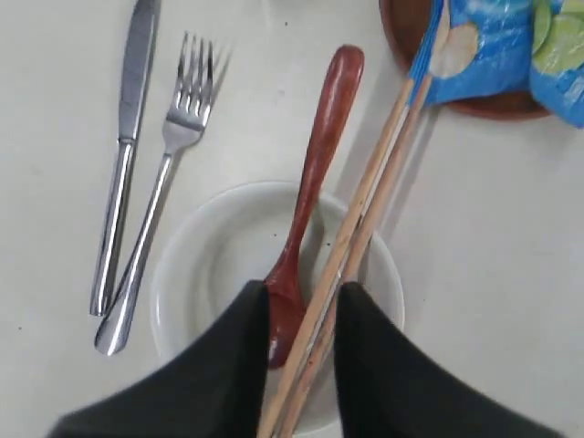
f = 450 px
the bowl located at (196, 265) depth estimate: 25.9 cm
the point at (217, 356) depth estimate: 8.0 cm
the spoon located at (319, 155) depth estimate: 21.3 cm
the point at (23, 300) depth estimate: 30.3 cm
